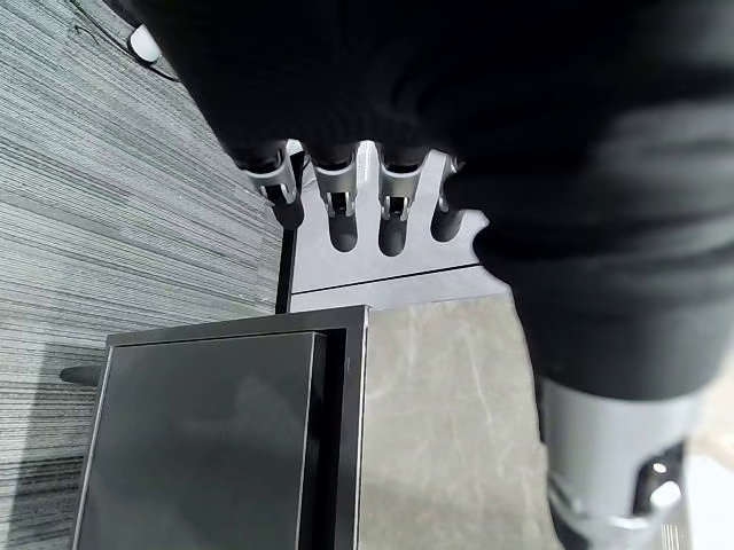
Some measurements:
the point at (302, 317) or the point at (395, 189) nearer to camera
Answer: The point at (395, 189)
the point at (668, 165) or the point at (137, 59) nearer to camera
Answer: The point at (668, 165)
Depth reading at the point at (593, 303)?
Answer: 6 cm
I want to know how far the point at (713, 332) is from the camera.
Answer: 6 cm
Tell me if the point at (670, 343) is beyond 4 cm from the camera.
Answer: Yep
I need the actual distance from the point at (713, 332) to the point at (395, 189), not the on-screen one.
Answer: 11 cm
If you stretched a string from the point at (302, 317) straight to the point at (593, 303), how long would it be?
Answer: 26 cm
